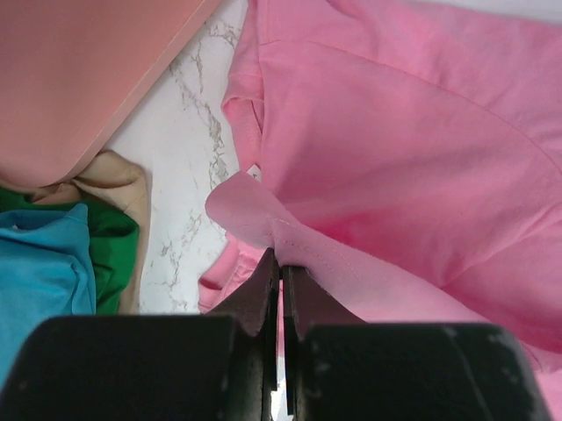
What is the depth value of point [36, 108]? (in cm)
It's 27.7 centimeters away.
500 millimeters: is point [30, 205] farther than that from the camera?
no
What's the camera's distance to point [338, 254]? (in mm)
138 millimeters.
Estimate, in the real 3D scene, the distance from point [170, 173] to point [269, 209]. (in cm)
16.9 centimeters
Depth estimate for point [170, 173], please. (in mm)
About 285 millimeters.
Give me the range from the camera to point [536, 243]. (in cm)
That's 21.4 centimeters.
